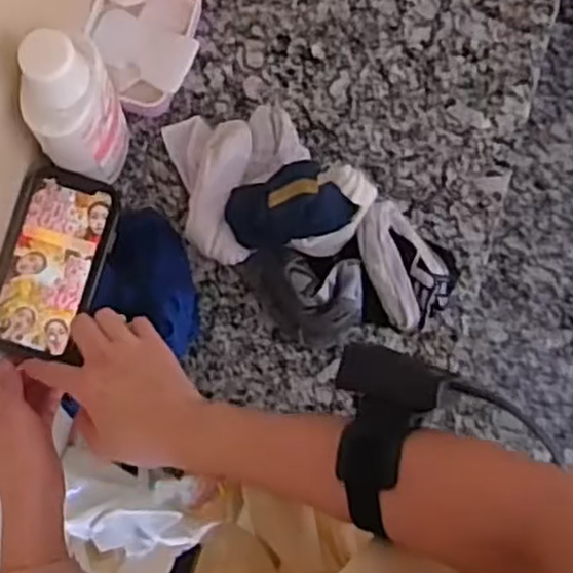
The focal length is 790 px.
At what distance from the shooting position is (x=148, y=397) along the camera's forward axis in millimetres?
549

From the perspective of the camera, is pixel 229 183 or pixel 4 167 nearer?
pixel 4 167

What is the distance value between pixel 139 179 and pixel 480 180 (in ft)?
1.00

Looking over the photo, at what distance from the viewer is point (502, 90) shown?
749 millimetres

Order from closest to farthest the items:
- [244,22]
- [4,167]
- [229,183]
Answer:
1. [4,167]
2. [229,183]
3. [244,22]

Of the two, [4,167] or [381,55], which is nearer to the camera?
[4,167]

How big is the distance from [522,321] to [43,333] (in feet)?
1.73

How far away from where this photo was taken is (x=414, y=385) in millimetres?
465

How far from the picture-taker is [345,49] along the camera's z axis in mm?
746

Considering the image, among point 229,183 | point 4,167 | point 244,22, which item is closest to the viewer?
point 4,167

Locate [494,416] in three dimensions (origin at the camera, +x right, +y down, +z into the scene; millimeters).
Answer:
(219, 140, 878)

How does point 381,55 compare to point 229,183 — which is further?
point 381,55

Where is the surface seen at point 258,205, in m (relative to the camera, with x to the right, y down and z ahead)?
(-0.024, -0.064, 0.639)

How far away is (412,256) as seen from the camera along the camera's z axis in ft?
2.19

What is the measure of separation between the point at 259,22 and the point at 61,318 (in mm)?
332

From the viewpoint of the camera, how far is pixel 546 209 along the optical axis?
0.92 m

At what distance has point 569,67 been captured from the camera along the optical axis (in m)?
0.94

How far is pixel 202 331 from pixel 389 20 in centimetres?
33.2

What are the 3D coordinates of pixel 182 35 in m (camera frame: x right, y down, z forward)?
(-0.093, -0.221, 0.705)

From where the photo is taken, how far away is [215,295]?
0.71 m

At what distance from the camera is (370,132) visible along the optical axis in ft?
2.41

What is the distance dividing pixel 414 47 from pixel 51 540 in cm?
53.0

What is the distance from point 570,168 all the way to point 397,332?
1.167ft
